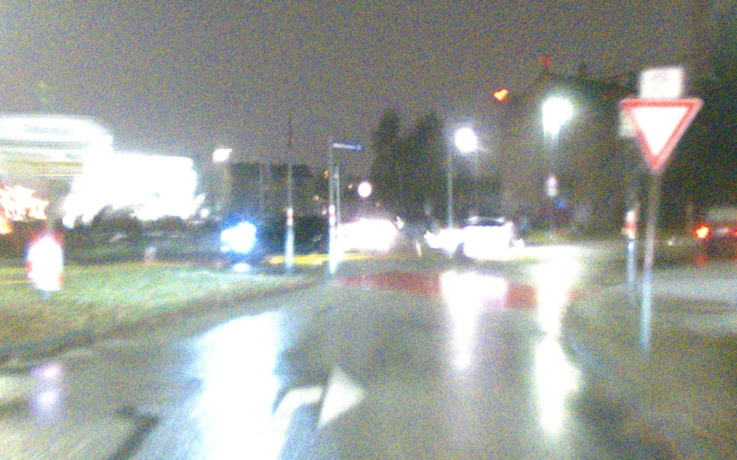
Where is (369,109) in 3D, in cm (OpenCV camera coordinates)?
(2, -555, 3754)

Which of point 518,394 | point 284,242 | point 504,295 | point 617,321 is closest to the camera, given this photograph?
point 518,394

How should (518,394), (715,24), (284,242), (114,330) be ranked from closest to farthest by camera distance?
(518,394) < (715,24) < (114,330) < (284,242)

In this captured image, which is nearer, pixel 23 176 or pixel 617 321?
pixel 617 321

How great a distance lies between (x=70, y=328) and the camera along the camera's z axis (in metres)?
9.64

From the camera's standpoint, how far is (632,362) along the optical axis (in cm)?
778

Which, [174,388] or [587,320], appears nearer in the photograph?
[174,388]

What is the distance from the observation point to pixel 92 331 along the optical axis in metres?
9.74

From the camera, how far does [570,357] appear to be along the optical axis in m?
8.62

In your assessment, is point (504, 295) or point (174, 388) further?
point (504, 295)

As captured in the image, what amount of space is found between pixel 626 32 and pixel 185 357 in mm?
5962

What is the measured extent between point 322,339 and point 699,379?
4.68 meters

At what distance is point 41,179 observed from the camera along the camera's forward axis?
12439 mm

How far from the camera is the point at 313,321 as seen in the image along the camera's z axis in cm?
1125

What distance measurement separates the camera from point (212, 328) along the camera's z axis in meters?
10.5

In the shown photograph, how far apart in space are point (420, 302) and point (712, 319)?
4.80 metres

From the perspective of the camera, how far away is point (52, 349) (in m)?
8.77

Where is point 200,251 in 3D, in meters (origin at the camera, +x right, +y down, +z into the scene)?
(-7.03, 0.86, 32.37)

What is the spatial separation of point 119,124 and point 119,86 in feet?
1.91

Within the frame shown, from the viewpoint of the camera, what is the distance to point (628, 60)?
8.72m

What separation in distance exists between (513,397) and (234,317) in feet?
19.4

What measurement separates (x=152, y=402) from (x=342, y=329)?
4351 millimetres

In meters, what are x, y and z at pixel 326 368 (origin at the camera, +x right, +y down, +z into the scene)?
(-0.43, 1.37, 8.07)
